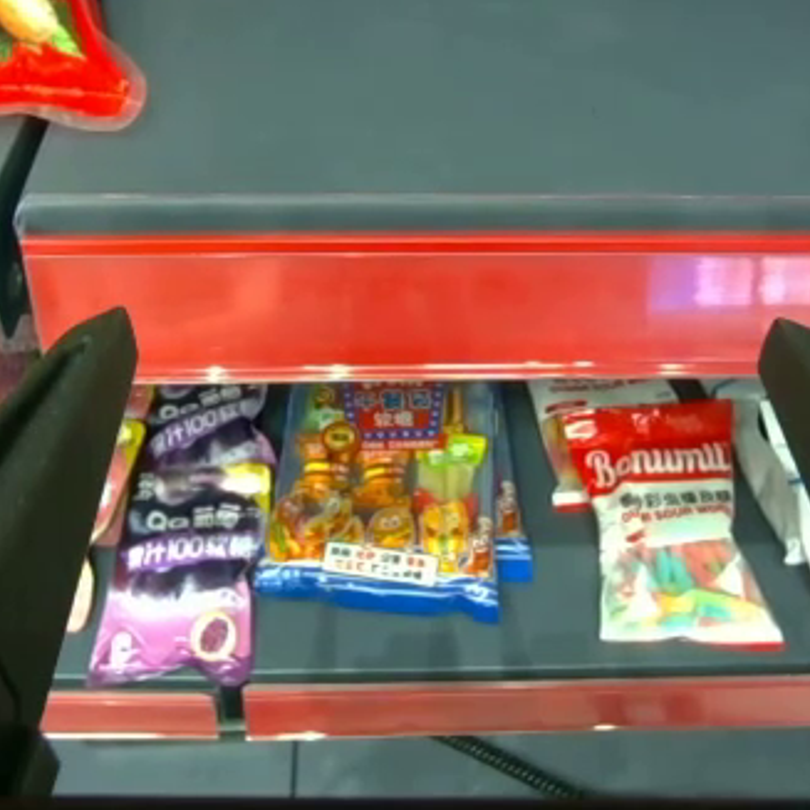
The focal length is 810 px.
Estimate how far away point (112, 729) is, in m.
0.530
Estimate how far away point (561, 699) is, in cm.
51.8
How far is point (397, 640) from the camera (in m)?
0.522
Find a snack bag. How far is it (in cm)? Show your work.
Pixel: (650, 452)
Endpoints: (650, 408), (691, 639)
Apparent span = √((691 - 650)² + (639 - 408)²) = 235 px
Actual span ≈ 16.7 cm
Distance = focal length · actual span / apparent span = 810 · 16.7 / 235 = 57.6 cm
